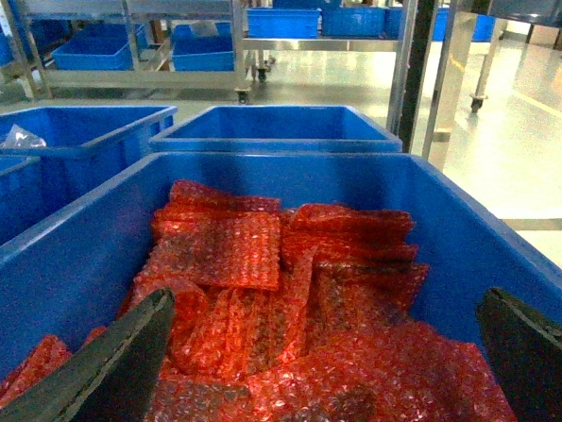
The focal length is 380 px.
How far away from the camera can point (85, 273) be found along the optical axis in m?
0.316

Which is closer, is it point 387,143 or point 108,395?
point 108,395

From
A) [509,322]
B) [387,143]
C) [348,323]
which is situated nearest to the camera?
[509,322]

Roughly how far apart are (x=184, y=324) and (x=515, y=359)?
25.5 cm

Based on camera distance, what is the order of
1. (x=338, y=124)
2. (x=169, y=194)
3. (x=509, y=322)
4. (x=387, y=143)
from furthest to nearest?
(x=338, y=124)
(x=387, y=143)
(x=169, y=194)
(x=509, y=322)

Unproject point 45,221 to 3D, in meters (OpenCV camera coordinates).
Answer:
(-0.177, 0.008, 0.287)

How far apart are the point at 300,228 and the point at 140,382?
1.124ft

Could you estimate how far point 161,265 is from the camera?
37.1 cm

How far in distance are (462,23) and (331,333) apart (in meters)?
0.629

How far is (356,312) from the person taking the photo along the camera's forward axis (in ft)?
1.130

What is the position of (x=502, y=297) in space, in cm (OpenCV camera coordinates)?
(5.6, 2.2, 9.3)

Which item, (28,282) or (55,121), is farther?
(55,121)

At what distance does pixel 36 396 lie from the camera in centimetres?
6.3

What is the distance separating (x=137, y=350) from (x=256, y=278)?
10.68 inches

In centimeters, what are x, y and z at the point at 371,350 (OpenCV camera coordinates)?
(6.0, 9.3, 24.8)

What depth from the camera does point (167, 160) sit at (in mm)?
494

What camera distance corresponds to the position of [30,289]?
255 mm

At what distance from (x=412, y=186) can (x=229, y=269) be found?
250 mm

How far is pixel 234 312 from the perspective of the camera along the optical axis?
31.0 cm

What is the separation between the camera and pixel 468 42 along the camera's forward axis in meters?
0.677

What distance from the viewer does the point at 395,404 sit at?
0.212m

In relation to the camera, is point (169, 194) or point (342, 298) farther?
point (169, 194)

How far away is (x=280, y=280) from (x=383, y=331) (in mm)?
118
